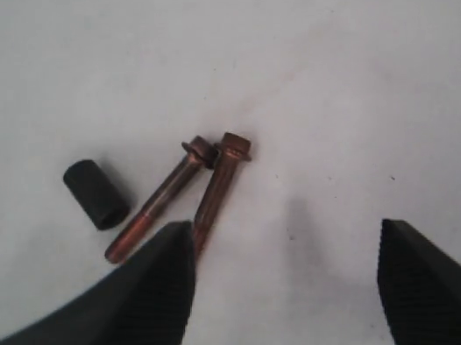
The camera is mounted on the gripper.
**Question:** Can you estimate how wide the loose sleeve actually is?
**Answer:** About 0.017 m.

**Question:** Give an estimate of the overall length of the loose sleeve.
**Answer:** About 0.036 m.

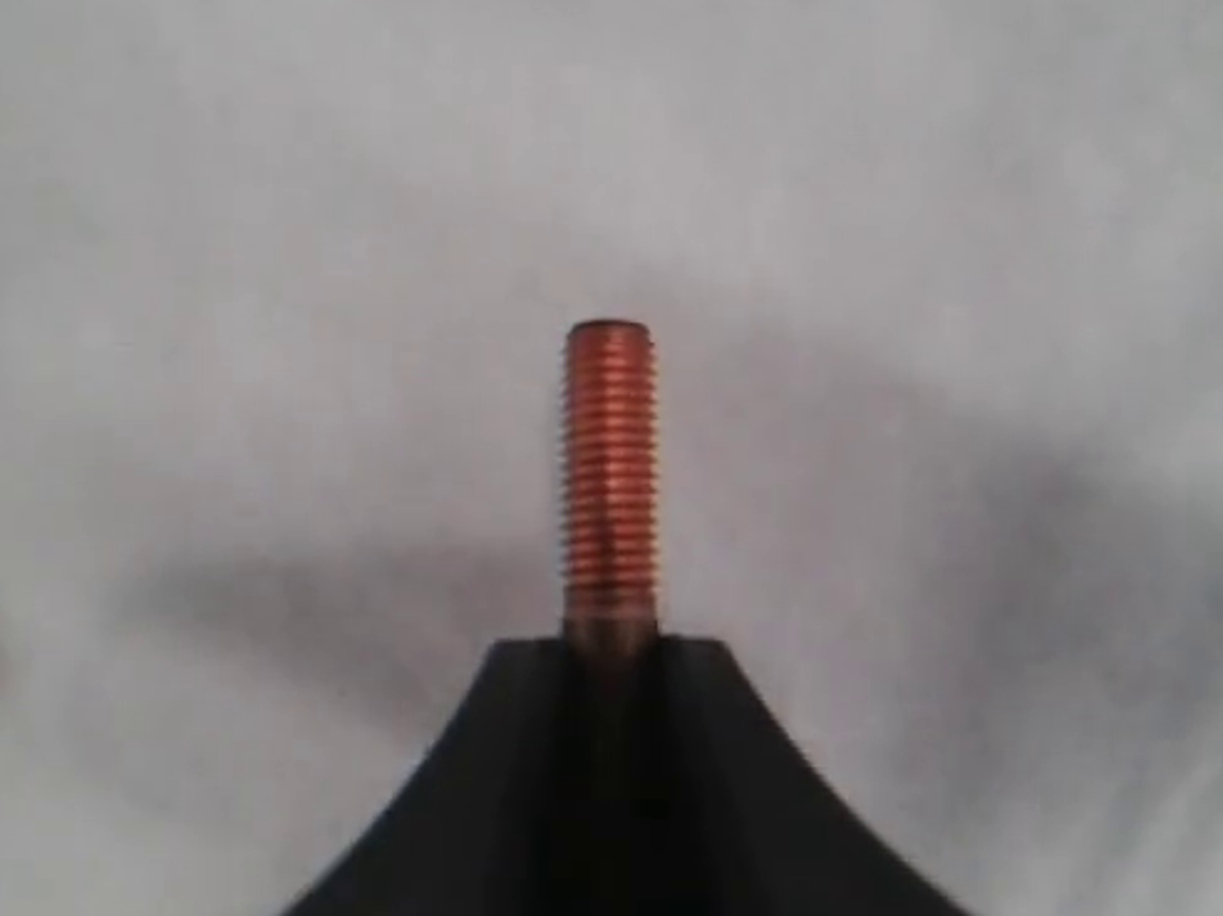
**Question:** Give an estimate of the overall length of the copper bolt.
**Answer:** About 0.027 m.

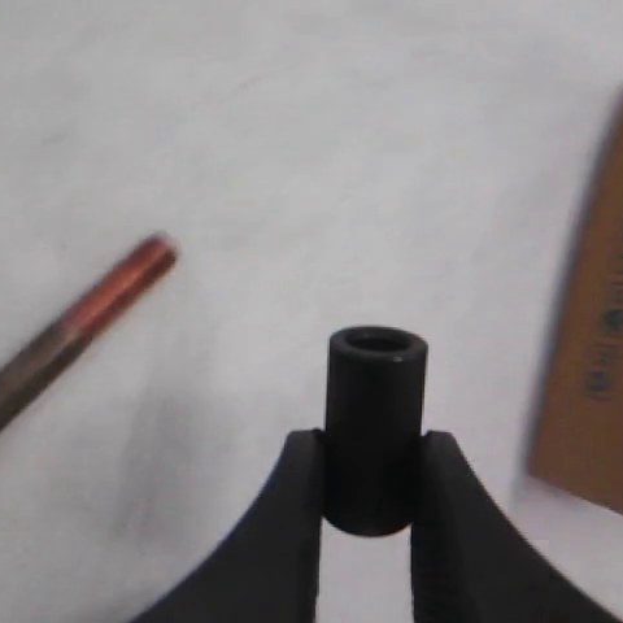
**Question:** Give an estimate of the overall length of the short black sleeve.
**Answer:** About 0.037 m.

